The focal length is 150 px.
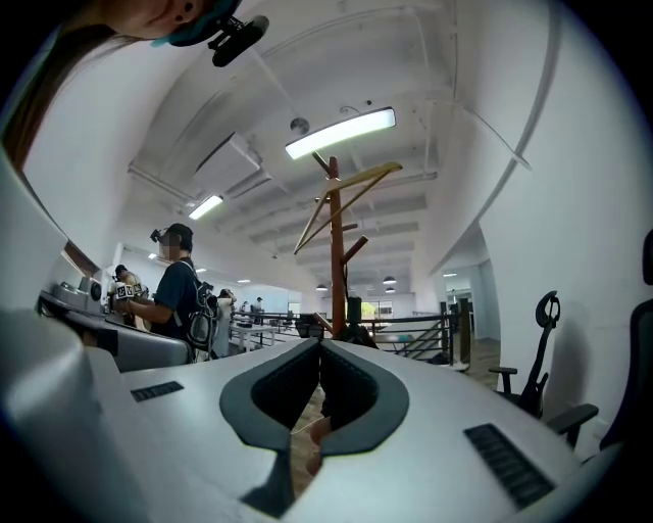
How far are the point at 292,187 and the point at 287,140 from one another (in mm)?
1016

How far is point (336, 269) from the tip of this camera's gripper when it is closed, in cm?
27.6

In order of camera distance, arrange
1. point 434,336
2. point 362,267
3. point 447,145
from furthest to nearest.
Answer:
point 362,267
point 434,336
point 447,145

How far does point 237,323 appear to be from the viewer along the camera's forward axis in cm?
317.7

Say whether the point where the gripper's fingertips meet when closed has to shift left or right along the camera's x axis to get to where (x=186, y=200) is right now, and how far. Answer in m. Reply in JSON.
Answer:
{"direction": "left", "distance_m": 2.477}

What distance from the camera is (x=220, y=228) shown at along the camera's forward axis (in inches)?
154.47

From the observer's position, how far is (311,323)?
7.608 ft

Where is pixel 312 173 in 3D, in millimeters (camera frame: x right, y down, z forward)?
(-200, -1518, 2450)

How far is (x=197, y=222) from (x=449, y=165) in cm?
545.2

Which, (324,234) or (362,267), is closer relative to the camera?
(324,234)

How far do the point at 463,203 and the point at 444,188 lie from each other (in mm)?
707

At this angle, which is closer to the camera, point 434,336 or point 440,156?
point 440,156

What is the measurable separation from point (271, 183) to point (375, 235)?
2.988 m

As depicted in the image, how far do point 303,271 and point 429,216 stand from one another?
13.754 feet

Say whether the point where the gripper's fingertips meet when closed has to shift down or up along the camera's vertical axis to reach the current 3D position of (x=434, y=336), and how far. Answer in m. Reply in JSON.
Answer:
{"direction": "down", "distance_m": 1.572}

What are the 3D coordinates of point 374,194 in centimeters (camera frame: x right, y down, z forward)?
(108.0, -141.6, 305.1)

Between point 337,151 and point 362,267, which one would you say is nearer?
point 337,151

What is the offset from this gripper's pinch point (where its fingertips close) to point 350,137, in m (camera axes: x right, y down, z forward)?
(0.279, -1.335, 1.231)

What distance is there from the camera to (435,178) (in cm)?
221.2

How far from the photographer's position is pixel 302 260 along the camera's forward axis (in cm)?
535.6

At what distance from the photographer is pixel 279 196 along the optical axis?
2975 millimetres

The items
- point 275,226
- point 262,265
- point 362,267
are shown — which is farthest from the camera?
point 362,267

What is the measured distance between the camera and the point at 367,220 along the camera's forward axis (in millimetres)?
3809

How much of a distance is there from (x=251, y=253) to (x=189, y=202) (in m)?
2.468

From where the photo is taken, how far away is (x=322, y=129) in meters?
1.270

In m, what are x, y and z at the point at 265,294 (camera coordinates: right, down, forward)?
(-1.927, 1.112, 4.837)

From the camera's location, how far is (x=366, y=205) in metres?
3.381
